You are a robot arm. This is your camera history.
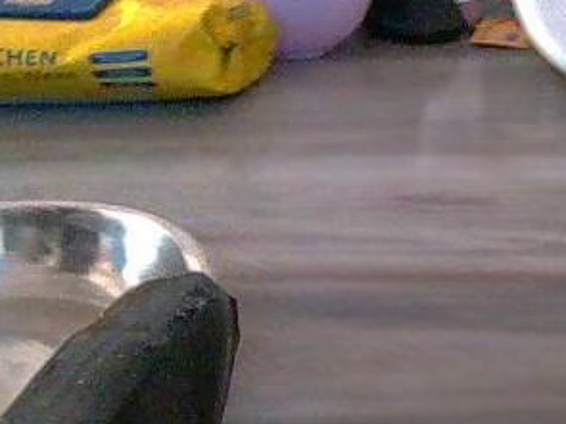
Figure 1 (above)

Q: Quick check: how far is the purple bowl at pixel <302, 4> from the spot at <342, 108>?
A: 11.5 cm
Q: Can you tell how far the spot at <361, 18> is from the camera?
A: 59.0 cm
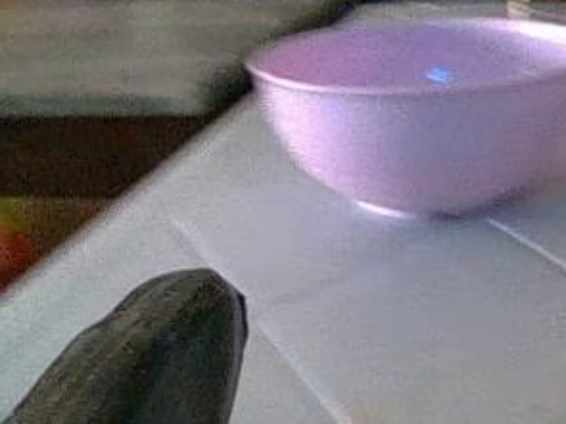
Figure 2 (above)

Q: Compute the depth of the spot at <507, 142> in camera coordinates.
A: 26.2 cm
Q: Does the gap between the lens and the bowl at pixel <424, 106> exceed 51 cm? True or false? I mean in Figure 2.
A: false
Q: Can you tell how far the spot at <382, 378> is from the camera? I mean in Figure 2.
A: 21.6 cm
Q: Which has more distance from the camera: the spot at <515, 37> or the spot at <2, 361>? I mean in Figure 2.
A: the spot at <515, 37>
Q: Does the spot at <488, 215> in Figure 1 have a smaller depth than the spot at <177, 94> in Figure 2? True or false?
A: true
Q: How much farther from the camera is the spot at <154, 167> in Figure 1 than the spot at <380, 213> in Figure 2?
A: 7.6 cm
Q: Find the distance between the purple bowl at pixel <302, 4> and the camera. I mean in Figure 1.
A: 54.7 cm
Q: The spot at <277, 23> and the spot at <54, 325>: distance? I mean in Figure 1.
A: 35.1 cm
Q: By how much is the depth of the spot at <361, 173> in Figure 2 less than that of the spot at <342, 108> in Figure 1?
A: 17.5 cm
